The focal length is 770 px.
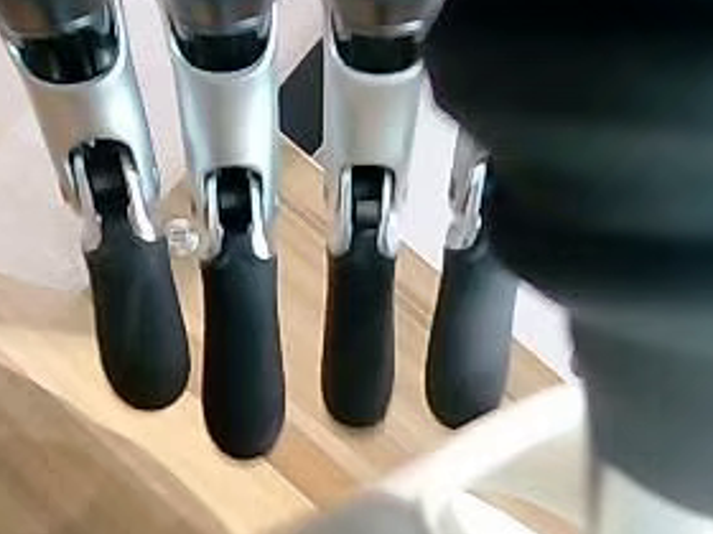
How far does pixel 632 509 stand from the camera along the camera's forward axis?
0.066 m

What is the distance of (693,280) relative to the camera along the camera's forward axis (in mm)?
53

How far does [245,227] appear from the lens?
0.423ft

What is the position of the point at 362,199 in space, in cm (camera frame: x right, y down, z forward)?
(0.1, -1.1, 12.5)

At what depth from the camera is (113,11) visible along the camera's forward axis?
3.97 inches

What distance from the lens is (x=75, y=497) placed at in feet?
0.293

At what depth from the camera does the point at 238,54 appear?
0.362 feet

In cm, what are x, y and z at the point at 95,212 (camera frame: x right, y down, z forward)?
(-4.1, -0.9, 11.8)

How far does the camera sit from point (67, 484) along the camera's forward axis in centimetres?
9.1

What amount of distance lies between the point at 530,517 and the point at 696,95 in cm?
10.2

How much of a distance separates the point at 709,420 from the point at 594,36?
29 millimetres

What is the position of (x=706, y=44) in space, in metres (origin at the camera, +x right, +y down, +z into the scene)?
(0.020, -0.013, 0.049)

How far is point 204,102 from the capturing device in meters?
0.117

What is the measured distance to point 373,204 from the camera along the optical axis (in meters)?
0.125
